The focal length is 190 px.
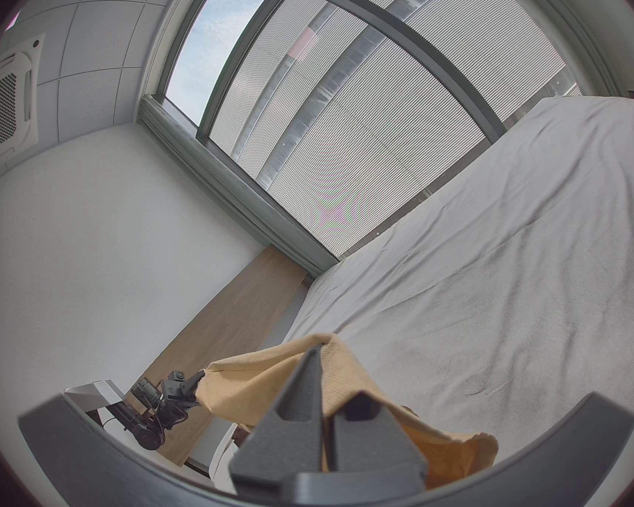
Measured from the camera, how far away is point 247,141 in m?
1.338

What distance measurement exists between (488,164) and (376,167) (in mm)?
653

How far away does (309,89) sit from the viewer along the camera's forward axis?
38.82 inches

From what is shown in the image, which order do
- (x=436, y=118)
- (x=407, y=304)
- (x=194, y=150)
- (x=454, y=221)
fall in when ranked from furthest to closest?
(x=194, y=150)
(x=436, y=118)
(x=454, y=221)
(x=407, y=304)

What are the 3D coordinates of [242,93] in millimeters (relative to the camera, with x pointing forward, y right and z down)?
(1133, -583, -1195)

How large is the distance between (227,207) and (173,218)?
1.450ft

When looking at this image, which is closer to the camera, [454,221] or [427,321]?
[427,321]

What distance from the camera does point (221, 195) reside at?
1451 mm

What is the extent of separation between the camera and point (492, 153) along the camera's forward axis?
62.2 cm

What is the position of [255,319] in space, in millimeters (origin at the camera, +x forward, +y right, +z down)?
(1150, -388, 413)

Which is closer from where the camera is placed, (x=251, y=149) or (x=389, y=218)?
(x=389, y=218)

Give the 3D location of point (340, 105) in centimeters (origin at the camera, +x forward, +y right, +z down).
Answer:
(98.5, 13.4, -90.5)

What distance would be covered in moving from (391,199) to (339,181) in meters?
0.369

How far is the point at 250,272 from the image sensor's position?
132.6 centimetres

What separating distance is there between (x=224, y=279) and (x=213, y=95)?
144.4 centimetres

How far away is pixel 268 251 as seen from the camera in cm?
151.9

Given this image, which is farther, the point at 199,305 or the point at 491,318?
the point at 199,305

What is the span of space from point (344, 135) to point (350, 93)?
263 mm

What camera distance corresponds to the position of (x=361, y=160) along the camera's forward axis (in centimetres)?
112.3

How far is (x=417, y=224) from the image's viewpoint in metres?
0.841

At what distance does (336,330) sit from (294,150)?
1.171m

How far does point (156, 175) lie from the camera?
50.58 inches

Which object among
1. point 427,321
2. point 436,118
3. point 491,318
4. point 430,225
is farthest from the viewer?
point 436,118
